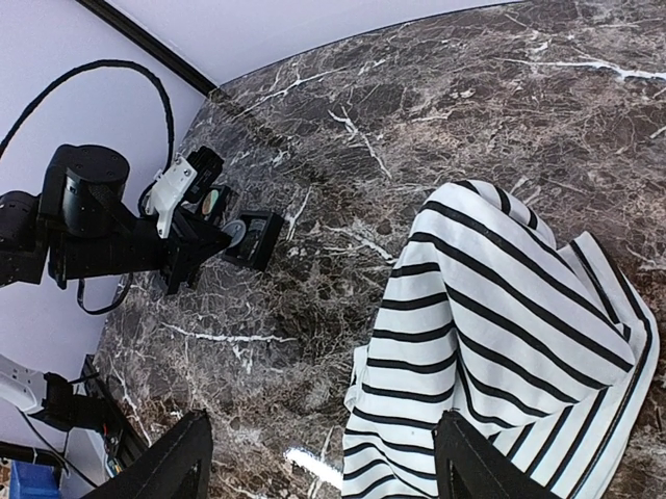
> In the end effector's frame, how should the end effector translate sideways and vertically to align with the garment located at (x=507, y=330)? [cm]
Right 9.5 centimeters; down 2.2 centimeters
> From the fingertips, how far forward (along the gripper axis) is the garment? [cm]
7.0 centimeters
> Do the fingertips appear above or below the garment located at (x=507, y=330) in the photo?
Below
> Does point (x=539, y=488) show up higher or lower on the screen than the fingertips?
Lower
